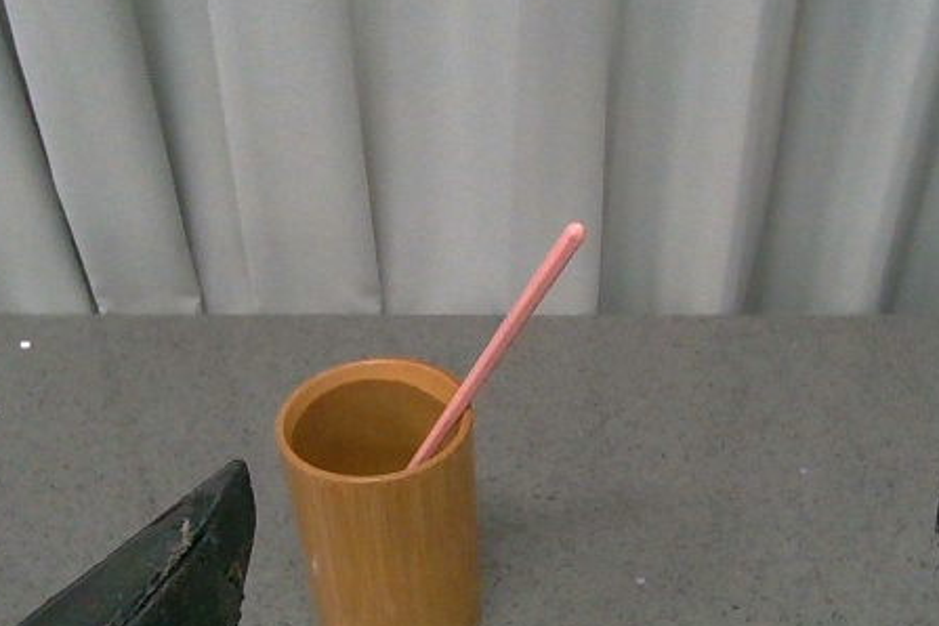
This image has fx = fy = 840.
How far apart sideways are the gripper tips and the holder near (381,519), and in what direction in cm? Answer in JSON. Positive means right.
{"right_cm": -5.9}
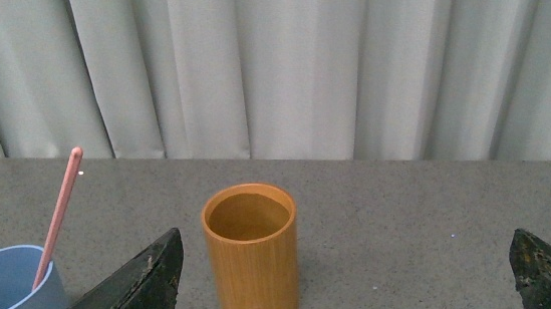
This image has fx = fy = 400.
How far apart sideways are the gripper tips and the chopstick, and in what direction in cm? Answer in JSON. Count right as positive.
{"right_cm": -18.4}
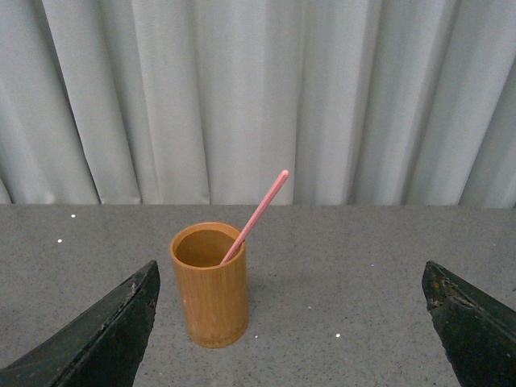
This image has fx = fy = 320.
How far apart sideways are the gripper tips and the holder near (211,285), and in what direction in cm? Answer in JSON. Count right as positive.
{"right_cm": -5.6}
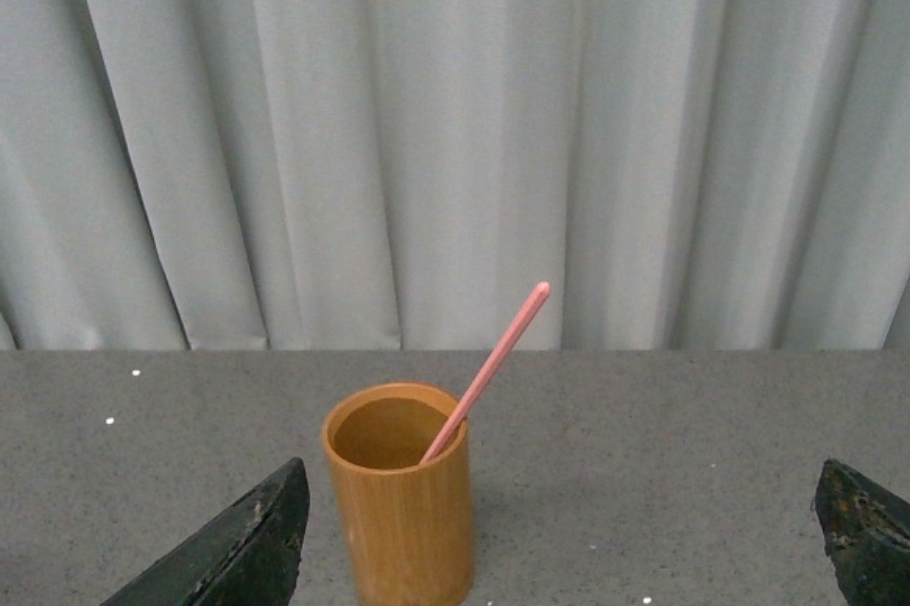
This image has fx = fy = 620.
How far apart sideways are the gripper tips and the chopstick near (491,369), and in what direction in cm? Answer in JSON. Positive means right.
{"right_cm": -1.3}
